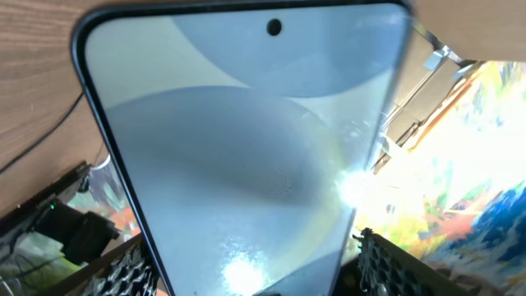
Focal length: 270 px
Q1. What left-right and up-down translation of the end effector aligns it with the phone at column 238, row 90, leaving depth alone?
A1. 0.5 centimetres left; 5.7 centimetres up.

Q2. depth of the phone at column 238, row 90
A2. 6.4 centimetres.

